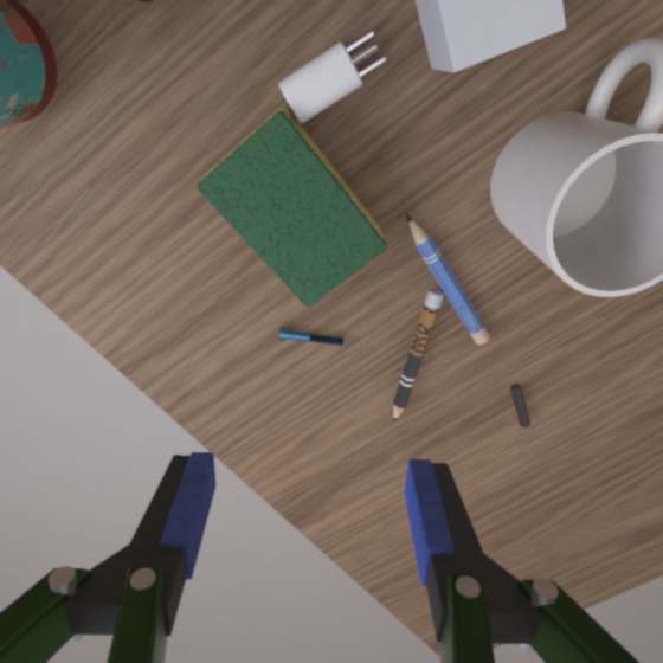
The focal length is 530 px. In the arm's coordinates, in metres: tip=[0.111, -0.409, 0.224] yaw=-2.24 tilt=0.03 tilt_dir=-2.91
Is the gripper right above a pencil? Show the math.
Pencil: pixel (448, 283)
Spot straight below the gripper: (311, 248)
Error right in the picture ≈ 0.088 m
Error up in the picture ≈ -0.029 m
Picture right, in the arm's axes = (cos(yaw), sin(yaw)) = (cos(-2.24), sin(-2.24)) = (-0.620, -0.784)
Picture up, in the arm's axes = (-sin(yaw), cos(yaw)) = (0.784, -0.620)
Move = error right * picture right + error up * picture up = 0.088 * (-0.620, -0.784) + (-0.029) * (0.784, -0.620) = (-0.077, -0.051) m
New position = tip + move = (0.111, -0.409) + (-0.077, -0.051) = (0.034, -0.460) m
Distance to move = sqrt((-0.077)^2 + (-0.051)^2) = 0.092 m
Lined up (within 0.02 m)? 0.092 >= 0.02, so no
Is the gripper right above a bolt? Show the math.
Bolt: pixel (309, 338)
Spot straight below the gripper: (311, 248)
Error right in the picture ≈ 0.001 m
Error up in the picture ≈ -0.073 m
Picture right, in the arm's axes = (cos(yaw), sin(yaw)) = (cos(-2.24), sin(-2.24)) = (-0.620, -0.784)
Picture up, in the arm's axes = (-sin(yaw), cos(yaw)) = (0.784, -0.620)
Move = error right * picture right + error up * picture up = 0.001 * (-0.620, -0.784) + (-0.073) * (0.784, -0.620) = (-0.058, 0.044) m
New position = tip + move = (0.111, -0.409) + (-0.058, 0.044) = (0.053, -0.365) m
Distance to move = sqrt((-0.058)^2 + 0.044^2) = 0.073 m
Lined up (within 0.02 m)? 0.073 >= 0.02, so no
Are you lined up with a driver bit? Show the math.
Driver bit: pixel (520, 405)
Spot straight below the gripper: (311, 248)
Error right in the picture ≈ 0.156 m
Error up in the picture ≈ -0.124 m
Picture right, in the arm's axes = (cos(yaw), sin(yaw)) = (cos(-2.24), sin(-2.24)) = (-0.620, -0.784)
Picture up, in the arm's axes = (-sin(yaw), cos(yaw)) = (0.784, -0.620)
Move = error right * picture right + error up * picture up = 0.156 * (-0.620, -0.784) + (-0.124) * (0.784, -0.620) = (-0.194, -0.045) m
New position = tip + move = (0.111, -0.409) + (-0.194, -0.045) = (-0.083, -0.454) m
Distance to move = sqrt((-0.194)^2 + (-0.045)^2) = 0.199 m
Lined up (within 0.02 m)? 0.199 >= 0.02, so no
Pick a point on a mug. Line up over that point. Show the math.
Mug: pixel (605, 195)
Spot straight below the gripper: (311, 248)
Error right in the picture ≈ 0.176 m
Error up in the picture ≈ 0.029 m
Picture right, in the arm's axes = (cos(yaw), sin(yaw)) = (cos(-2.24), sin(-2.24)) = (-0.620, -0.784)
Picture up, in the arm's axes = (-sin(yaw), cos(yaw)) = (0.784, -0.620)
Move = error right * picture right + error up * picture up = 0.176 * (-0.620, -0.784) + 0.029 * (0.784, -0.620) = (-0.086, -0.156) m
New position = tip + move = (0.111, -0.409) + (-0.086, -0.156) = (0.025, -0.565) m
Distance to move = sqrt((-0.086)^2 + (-0.156)^2) = 0.178 m
Lined up to begin with (within 0.02 m)? 0.178 >= 0.02, so no
